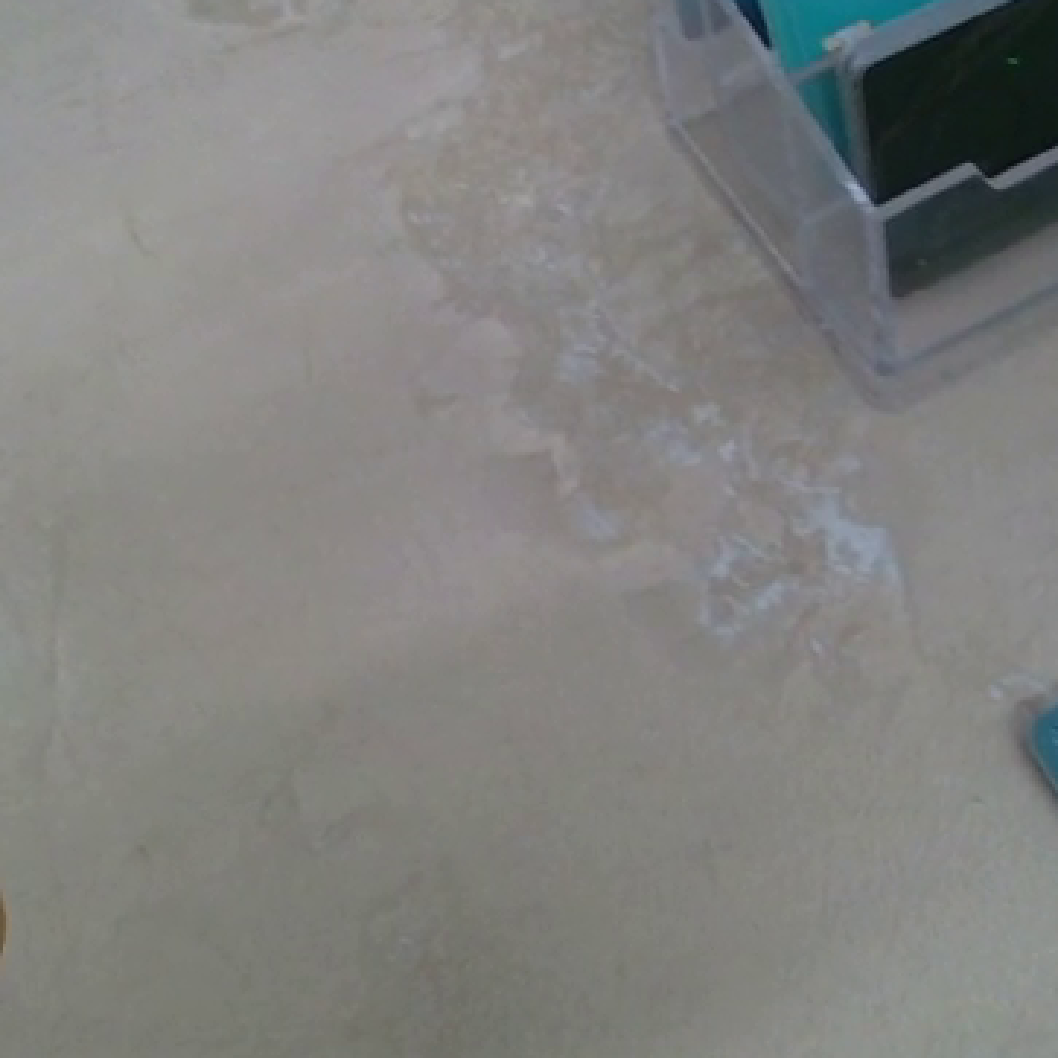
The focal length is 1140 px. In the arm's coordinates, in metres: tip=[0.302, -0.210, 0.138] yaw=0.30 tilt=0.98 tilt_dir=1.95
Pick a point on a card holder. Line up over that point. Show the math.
Card holder: at (919, 281)
Where the gripper would land: (621, 970)
Error right in the image ≈ 0.067 m
Error up in the image ≈ 0.129 m
Image right, in the arm's axes = (cos(yaw), sin(yaw)) = (cos(0.30), sin(0.30)) = (0.955, 0.296)
Image up, in the arm's axes = (-sin(yaw), cos(yaw)) = (-0.296, 0.955)
Move = error right · image right + error up · image up = 0.067 · (0.955, 0.296) + 0.129 · (-0.296, 0.955) = (0.026, 0.143) m
New position = tip + move = (0.302, -0.210) + (0.026, 0.143) = (0.328, -0.067) m
Distance to move = √(0.026² + 0.143²) = 0.145 m
Lined up to begin with (within 0.02 m)? 0.145 ≥ 0.02, so no
